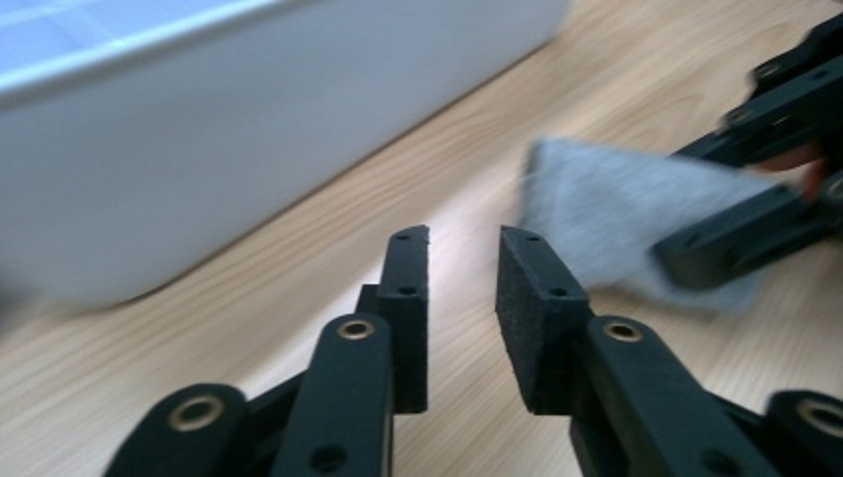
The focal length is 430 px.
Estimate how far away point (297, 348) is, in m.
0.13
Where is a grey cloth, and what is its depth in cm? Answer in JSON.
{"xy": [613, 197], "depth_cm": 13.1}
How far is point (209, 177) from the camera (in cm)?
12.6
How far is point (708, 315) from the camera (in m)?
0.15
